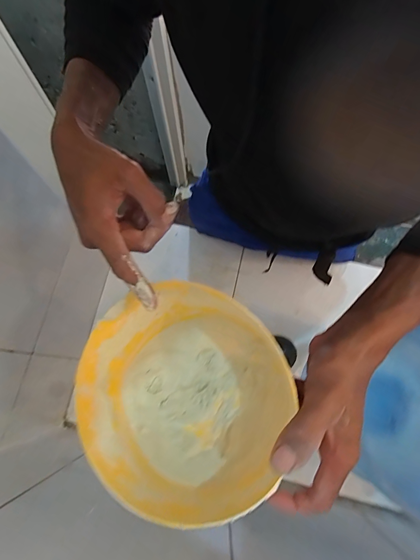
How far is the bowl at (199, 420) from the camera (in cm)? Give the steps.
Endpoints: (185, 281), (185, 528)
Real span ≈ 21.9 cm
Span in pixels = 528 - 281 = 247 px
Focal length ≈ 320 px
Distance = focal length · real span / span in pixels = 320 · 21.9 / 247 = 28.4 cm
